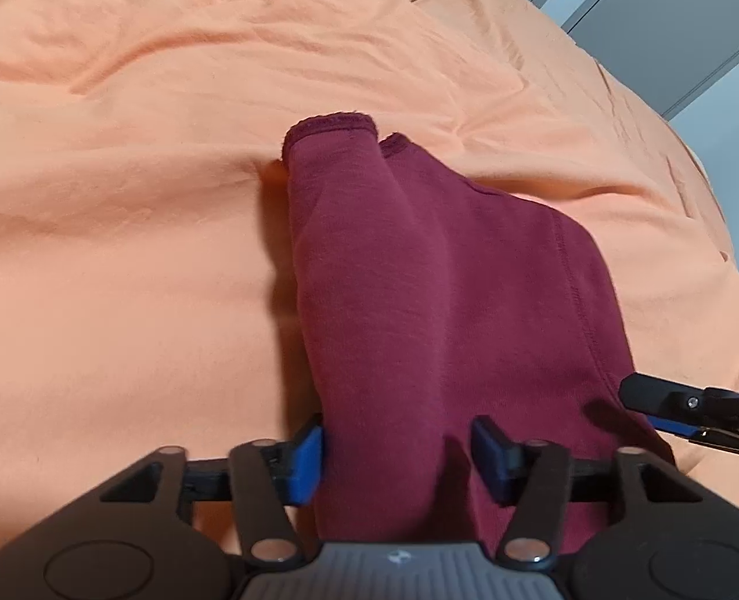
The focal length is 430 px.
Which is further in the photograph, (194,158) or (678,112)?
(678,112)

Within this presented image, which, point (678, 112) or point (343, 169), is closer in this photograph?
point (343, 169)

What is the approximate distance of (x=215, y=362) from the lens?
0.162 m

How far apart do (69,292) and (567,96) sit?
935 millimetres

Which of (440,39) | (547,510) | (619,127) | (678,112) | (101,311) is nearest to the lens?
(547,510)

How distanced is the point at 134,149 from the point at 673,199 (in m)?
1.030

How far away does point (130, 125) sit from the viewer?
18.5 cm

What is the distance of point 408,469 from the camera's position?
0.120 meters

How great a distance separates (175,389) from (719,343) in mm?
509

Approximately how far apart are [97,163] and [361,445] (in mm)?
170

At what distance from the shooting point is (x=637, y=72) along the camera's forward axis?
6.263 ft

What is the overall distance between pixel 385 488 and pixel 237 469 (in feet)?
0.162

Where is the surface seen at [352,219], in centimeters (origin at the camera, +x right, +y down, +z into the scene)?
(-0.6, -2.9, 15.4)

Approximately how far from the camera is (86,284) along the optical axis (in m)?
0.147

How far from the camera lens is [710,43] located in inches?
60.02

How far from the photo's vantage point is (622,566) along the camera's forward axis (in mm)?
47

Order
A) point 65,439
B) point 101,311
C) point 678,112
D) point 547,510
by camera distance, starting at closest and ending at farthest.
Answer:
1. point 547,510
2. point 65,439
3. point 101,311
4. point 678,112

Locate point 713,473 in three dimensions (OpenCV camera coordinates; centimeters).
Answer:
(30.2, 15.1, 26.8)

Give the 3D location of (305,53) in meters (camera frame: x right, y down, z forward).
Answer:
(-0.050, -0.185, 0.284)

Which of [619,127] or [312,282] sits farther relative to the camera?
[619,127]

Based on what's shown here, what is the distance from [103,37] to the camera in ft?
0.727

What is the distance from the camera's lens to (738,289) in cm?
45.2

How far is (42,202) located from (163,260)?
0.220 ft
